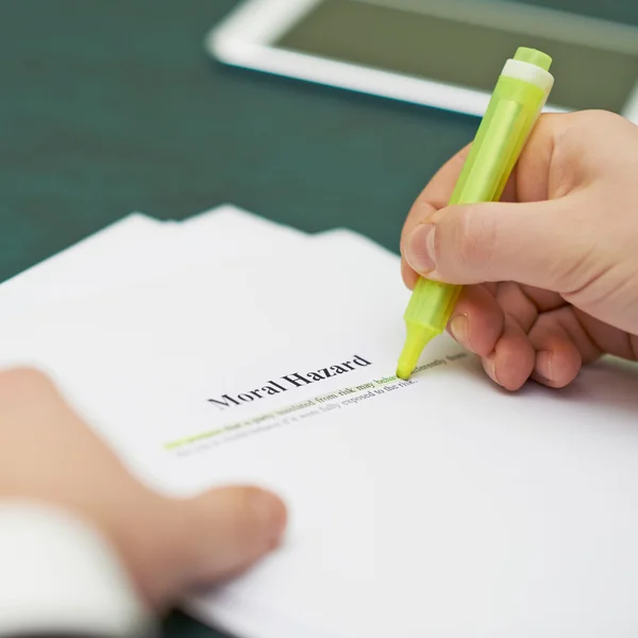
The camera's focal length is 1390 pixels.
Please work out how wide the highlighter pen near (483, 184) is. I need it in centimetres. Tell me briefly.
To grasp the highlighter pen near (483, 184), the gripper must open about 1.5 cm.
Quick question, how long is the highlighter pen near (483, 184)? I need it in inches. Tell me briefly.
The object referred to as the highlighter pen near (483, 184) is roughly 4.6 in long.
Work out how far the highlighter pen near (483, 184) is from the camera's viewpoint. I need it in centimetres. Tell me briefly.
In camera coordinates, the highlighter pen near (483, 184) has a depth of 46.7 cm.
